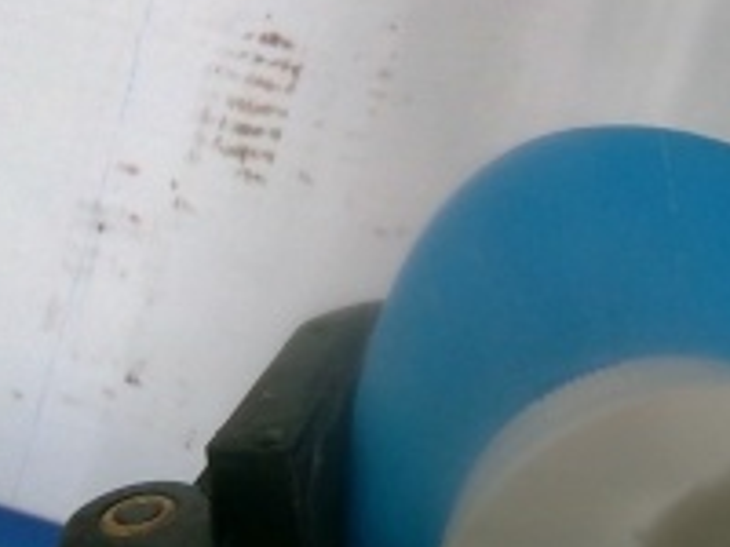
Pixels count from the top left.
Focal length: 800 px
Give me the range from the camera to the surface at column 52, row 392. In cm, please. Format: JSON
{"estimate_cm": 42.8}
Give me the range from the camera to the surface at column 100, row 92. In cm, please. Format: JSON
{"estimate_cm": 41.9}
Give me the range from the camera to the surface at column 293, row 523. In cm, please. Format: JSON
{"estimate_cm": 7.3}
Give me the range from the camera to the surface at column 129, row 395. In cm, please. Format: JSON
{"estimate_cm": 42.1}
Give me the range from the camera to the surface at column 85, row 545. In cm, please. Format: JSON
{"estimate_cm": 6.8}
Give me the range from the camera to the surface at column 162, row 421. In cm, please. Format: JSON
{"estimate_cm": 41.8}
